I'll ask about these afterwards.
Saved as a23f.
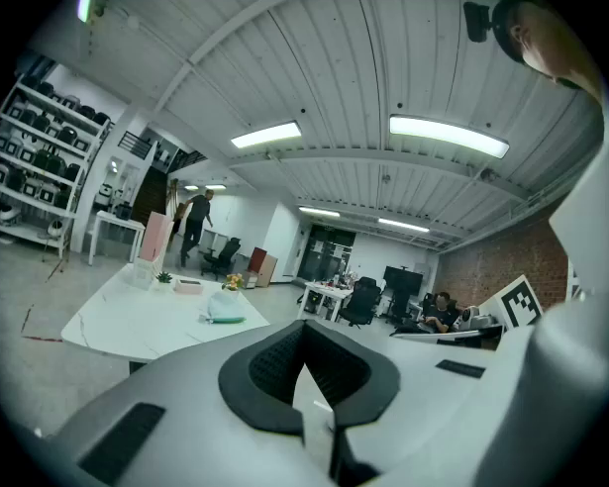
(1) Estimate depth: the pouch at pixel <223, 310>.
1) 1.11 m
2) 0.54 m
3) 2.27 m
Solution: 2) 0.54 m
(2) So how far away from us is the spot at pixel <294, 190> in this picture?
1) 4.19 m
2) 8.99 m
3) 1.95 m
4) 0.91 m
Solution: 1) 4.19 m
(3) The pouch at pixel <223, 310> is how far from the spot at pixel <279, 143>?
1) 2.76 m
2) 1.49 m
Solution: 1) 2.76 m
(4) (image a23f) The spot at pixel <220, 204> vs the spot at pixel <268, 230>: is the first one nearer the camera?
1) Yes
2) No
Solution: 2) No
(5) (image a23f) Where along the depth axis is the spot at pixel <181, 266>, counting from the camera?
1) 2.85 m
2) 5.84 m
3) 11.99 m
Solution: 1) 2.85 m
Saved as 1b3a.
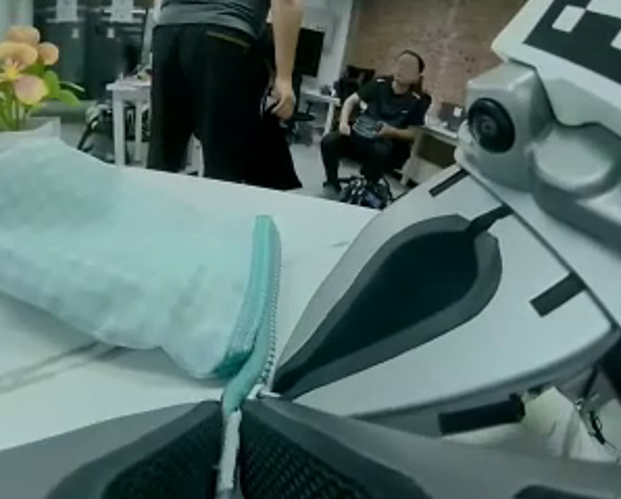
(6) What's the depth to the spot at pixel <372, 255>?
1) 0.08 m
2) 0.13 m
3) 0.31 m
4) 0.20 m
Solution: 2) 0.13 m
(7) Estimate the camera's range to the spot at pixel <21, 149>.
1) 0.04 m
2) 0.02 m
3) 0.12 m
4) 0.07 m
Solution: 3) 0.12 m
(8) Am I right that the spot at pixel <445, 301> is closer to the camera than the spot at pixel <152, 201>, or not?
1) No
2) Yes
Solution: 2) Yes
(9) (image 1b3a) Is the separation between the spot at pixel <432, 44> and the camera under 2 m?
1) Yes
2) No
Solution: 2) No
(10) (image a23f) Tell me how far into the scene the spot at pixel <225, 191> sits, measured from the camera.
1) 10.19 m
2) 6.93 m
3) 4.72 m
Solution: 3) 4.72 m
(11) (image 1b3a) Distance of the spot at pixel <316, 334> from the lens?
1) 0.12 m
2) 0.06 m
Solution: 1) 0.12 m
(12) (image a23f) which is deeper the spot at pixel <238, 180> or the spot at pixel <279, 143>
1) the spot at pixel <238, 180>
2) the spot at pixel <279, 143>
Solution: 1) the spot at pixel <238, 180>
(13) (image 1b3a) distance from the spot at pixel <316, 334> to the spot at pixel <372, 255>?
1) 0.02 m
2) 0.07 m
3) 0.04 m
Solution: 3) 0.04 m
